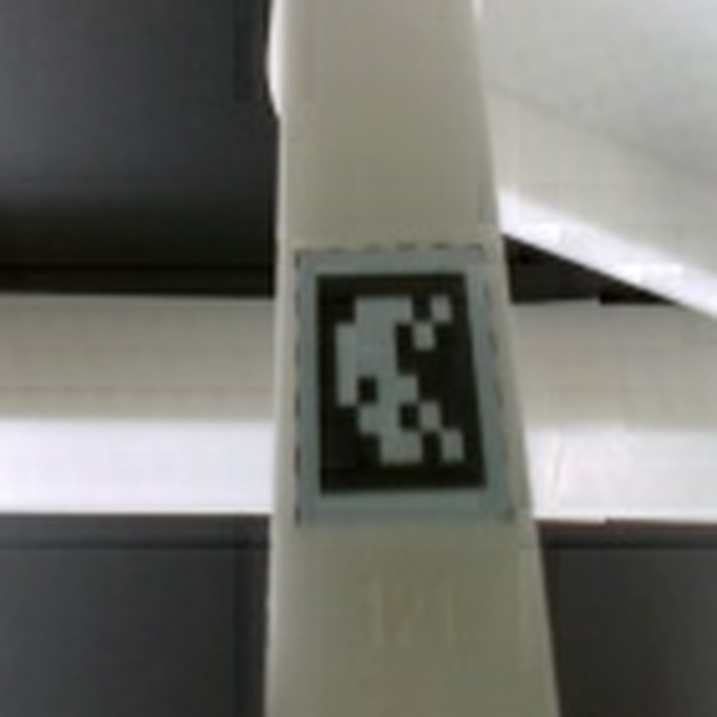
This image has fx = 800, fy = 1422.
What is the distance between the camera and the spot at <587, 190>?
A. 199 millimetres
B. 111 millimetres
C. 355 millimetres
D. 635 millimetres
A. 199 millimetres
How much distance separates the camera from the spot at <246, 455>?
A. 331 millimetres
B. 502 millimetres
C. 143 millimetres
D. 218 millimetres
D. 218 millimetres
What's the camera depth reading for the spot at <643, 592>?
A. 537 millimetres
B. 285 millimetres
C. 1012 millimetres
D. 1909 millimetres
B. 285 millimetres
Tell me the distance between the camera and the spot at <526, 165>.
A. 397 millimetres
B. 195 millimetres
B. 195 millimetres
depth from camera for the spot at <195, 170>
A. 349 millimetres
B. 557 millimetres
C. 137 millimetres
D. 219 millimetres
D. 219 millimetres
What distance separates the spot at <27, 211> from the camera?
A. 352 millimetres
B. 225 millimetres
B. 225 millimetres
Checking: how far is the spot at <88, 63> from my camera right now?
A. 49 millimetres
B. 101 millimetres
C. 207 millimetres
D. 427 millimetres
C. 207 millimetres
